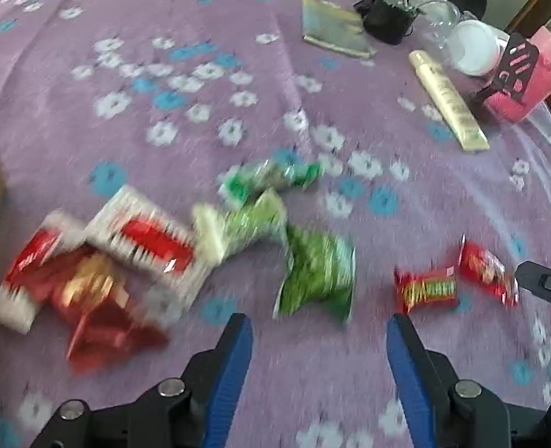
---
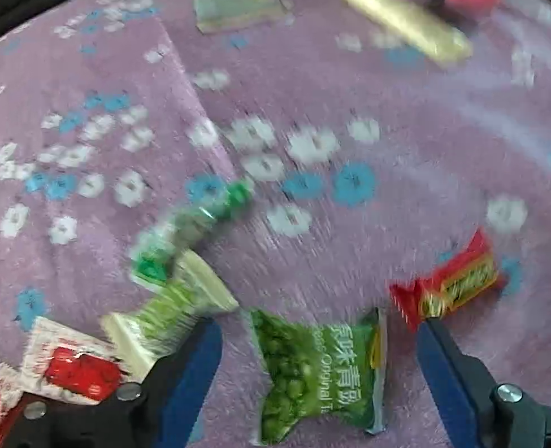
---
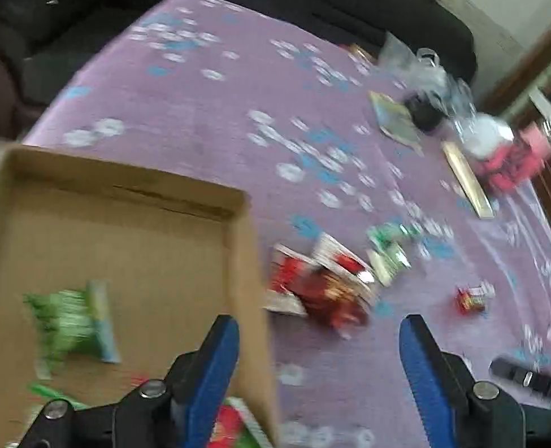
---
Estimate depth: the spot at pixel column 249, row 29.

51.6 centimetres

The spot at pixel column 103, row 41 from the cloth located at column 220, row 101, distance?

85.4 centimetres

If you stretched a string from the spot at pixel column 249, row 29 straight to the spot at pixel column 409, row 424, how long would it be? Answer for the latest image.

58.8 centimetres

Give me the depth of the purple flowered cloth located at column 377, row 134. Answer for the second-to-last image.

19.4 centimetres

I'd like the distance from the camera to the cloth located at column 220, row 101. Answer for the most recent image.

37.9 centimetres

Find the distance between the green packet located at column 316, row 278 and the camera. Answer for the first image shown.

17.5 centimetres

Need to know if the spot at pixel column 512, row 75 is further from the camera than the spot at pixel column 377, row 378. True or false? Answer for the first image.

True

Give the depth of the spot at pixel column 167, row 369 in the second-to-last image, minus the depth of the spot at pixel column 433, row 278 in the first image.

-12.6 centimetres

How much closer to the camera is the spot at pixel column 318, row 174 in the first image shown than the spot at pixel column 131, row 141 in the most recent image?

6.2 centimetres

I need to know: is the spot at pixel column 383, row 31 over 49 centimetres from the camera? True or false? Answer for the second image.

False

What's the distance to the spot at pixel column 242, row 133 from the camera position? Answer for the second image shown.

19.7 centimetres

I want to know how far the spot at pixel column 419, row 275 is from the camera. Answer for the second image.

15.1 centimetres

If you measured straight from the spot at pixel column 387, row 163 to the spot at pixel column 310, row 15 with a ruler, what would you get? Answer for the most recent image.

106.0 centimetres

